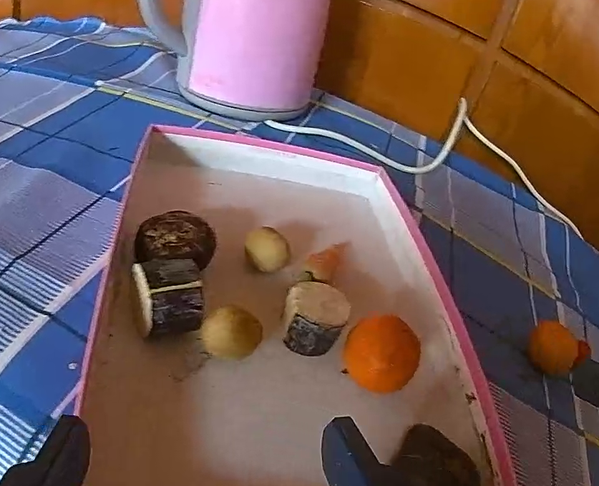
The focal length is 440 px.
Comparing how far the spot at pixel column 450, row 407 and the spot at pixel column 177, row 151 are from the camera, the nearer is the spot at pixel column 450, row 407.
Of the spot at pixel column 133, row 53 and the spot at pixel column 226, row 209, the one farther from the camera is the spot at pixel column 133, row 53.
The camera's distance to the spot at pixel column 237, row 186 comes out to 31.4 cm.
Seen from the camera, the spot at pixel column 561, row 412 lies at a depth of 26.2 cm.
